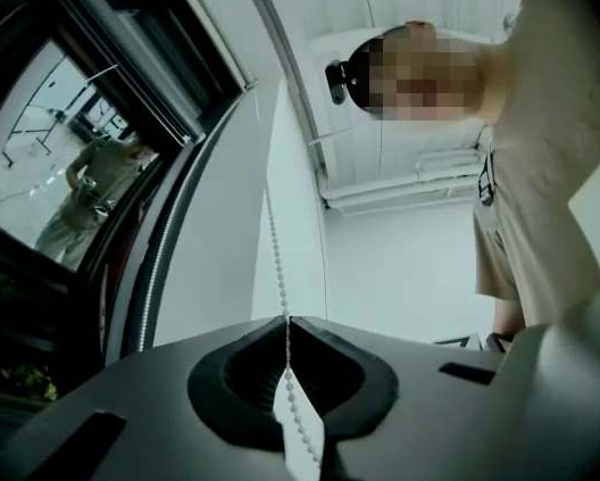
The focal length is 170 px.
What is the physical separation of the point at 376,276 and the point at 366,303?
0.917ft

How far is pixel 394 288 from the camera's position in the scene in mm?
1550

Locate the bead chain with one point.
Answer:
(278, 263)

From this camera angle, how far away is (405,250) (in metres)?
1.690

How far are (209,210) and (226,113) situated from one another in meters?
0.575

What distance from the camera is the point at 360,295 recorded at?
5.236 feet

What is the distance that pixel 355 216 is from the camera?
2.009 meters

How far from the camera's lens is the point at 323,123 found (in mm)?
1194

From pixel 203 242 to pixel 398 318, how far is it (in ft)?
5.620

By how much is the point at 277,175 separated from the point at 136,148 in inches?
19.75

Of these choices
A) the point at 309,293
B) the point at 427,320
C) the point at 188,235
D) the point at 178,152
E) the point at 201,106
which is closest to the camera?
the point at 188,235

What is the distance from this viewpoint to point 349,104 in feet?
3.930

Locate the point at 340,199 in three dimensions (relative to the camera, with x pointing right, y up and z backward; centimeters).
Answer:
(43.6, 43.7, -180.4)

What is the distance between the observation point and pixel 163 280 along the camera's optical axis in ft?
0.977

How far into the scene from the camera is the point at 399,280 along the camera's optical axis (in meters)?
1.575

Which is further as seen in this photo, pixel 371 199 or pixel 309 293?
pixel 371 199

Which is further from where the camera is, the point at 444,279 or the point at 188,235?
the point at 444,279

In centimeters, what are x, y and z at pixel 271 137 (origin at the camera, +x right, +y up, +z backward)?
(-7.6, 28.3, -42.1)
